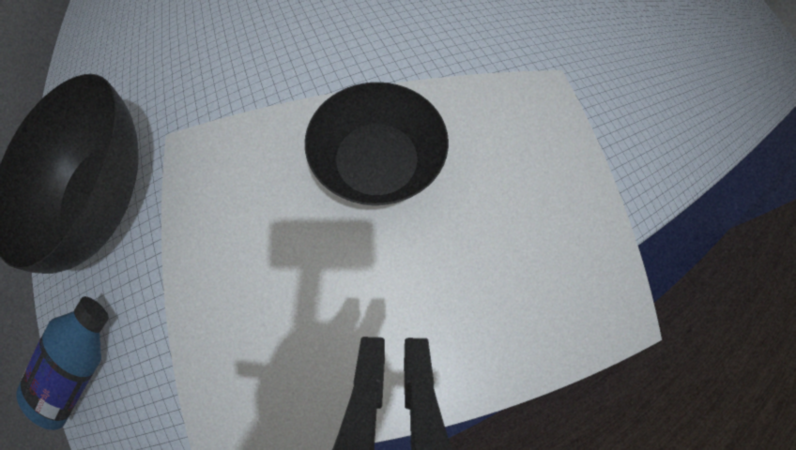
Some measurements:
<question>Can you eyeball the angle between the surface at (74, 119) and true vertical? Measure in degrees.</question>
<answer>26</answer>
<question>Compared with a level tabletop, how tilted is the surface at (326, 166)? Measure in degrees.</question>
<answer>56</answer>
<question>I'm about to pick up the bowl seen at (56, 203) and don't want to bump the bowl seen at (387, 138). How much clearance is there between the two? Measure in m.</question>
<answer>0.150</answer>
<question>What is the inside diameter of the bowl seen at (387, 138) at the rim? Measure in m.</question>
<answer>0.103</answer>
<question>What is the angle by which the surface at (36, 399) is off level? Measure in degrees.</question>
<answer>25</answer>
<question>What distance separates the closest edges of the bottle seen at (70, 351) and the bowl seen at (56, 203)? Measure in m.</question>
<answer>0.027</answer>
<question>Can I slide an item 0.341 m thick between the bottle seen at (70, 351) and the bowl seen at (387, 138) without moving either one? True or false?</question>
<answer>False.</answer>
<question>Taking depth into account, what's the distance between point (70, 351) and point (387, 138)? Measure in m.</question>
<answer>0.319</answer>
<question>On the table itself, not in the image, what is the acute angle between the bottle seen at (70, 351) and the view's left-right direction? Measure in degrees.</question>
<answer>52</answer>
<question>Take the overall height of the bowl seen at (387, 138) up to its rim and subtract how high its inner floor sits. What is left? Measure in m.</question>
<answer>0.032</answer>
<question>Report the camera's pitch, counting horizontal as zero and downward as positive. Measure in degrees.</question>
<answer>73</answer>
